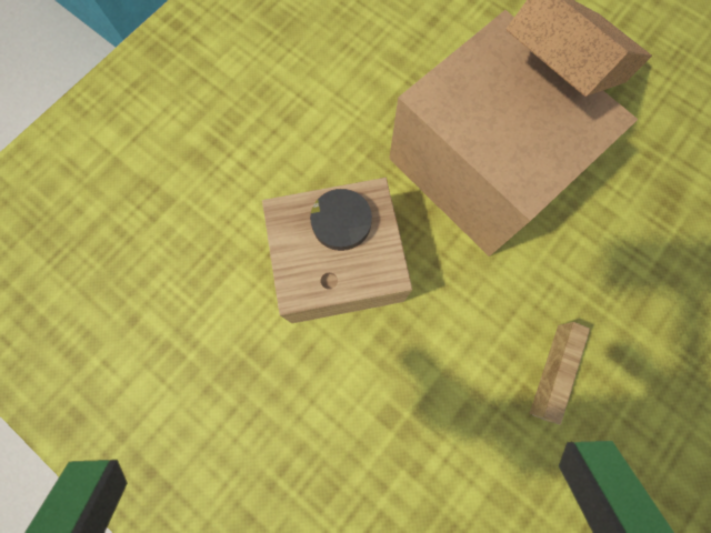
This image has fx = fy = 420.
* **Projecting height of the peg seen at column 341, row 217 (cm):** 0.8cm
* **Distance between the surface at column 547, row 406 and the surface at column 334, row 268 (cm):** 13.7cm
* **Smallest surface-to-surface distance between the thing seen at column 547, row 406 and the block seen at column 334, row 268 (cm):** 9.1cm
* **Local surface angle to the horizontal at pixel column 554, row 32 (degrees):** 51 degrees
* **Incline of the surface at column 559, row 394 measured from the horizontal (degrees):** 2 degrees
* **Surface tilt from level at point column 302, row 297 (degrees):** 0 degrees
